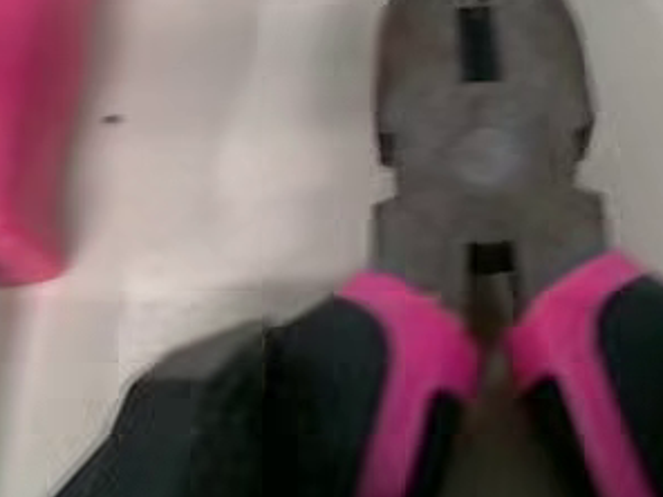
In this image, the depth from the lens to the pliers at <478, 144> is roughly 4 in.
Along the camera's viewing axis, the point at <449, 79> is 4 in out.
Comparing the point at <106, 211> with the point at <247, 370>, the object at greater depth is the point at <106, 211>.
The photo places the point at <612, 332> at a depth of 3 in.
